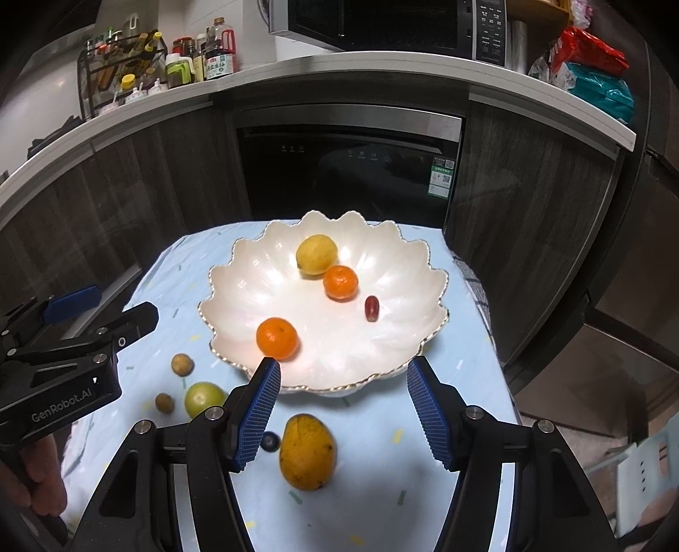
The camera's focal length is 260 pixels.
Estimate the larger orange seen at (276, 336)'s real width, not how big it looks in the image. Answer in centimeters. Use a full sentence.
For the larger orange seen at (276, 336), the width is 4.2 cm.
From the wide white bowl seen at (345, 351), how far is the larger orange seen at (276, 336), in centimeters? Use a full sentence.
The 3D distance between the wide white bowl seen at (345, 351) and the larger orange seen at (276, 336) comes to 7.8 cm.
